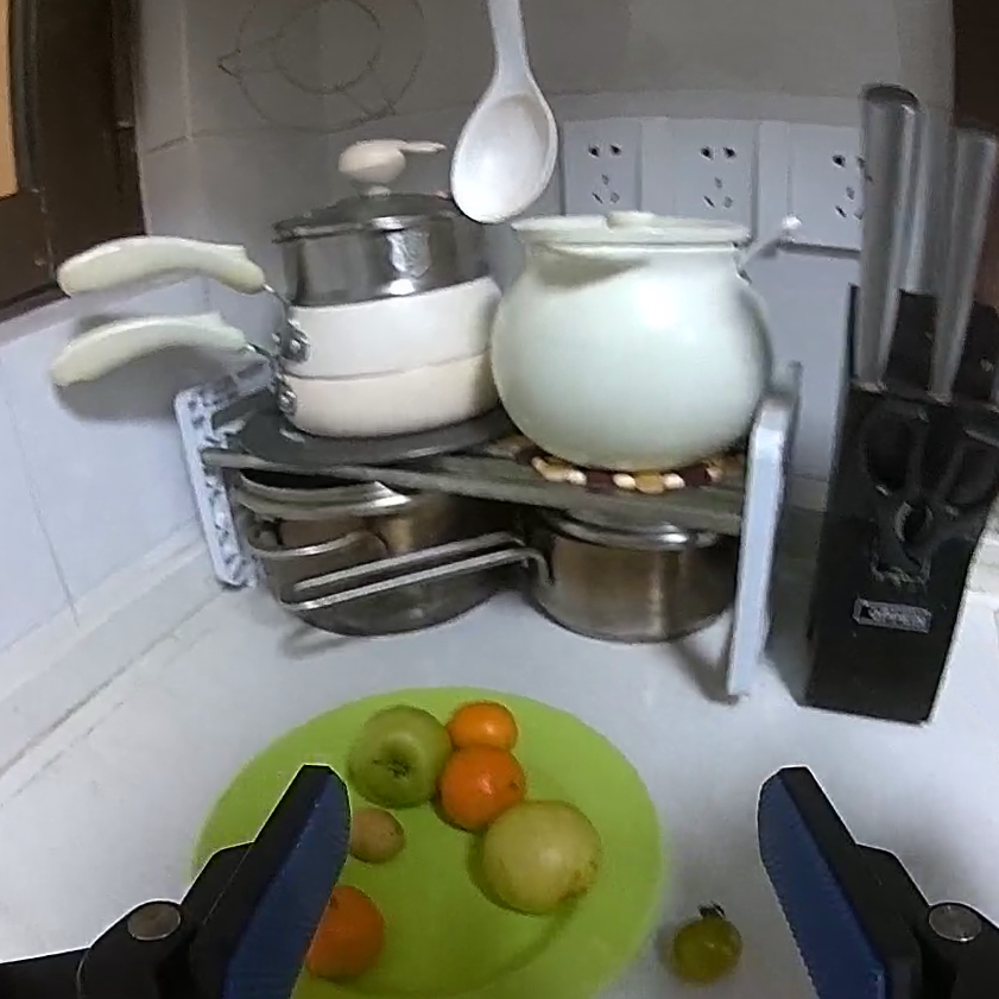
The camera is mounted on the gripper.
[request] Suppose the picture is mirrored left-to-right. Is the black knife block at <908, 520> then to the left or right of the pale green apple?
[reply] left
[request] Of the small brownish fruit at <375, 835> or the black knife block at <908, 520>, which one would someone be wrong to call the one on the right in this photo?
[reply] the small brownish fruit
[request] If I'm looking into the lens and want the small brownish fruit at <375, 835> moved next to the pale green apple, do I move it to my right or left?
[reply] left
[request] After applying np.flipud to the image, which would appear higher, the black knife block at <908, 520> or the pale green apple?
[reply] the pale green apple
